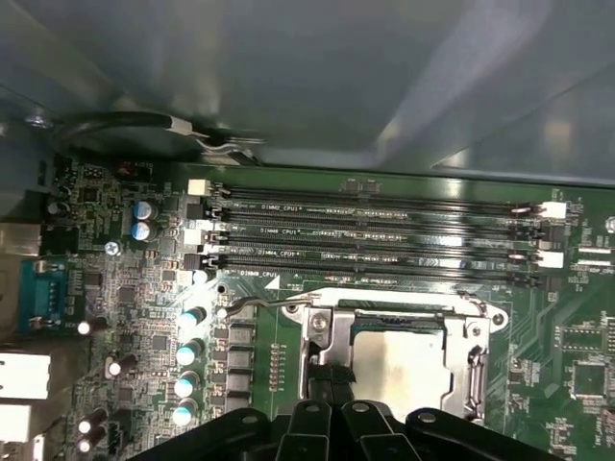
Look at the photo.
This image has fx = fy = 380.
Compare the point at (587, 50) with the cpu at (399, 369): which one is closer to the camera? the point at (587, 50)
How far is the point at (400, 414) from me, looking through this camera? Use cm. about 16.8 cm
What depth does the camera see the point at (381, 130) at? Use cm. about 12.3 cm
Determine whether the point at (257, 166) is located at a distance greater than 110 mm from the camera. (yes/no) yes
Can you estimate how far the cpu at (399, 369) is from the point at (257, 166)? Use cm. about 11.1 cm
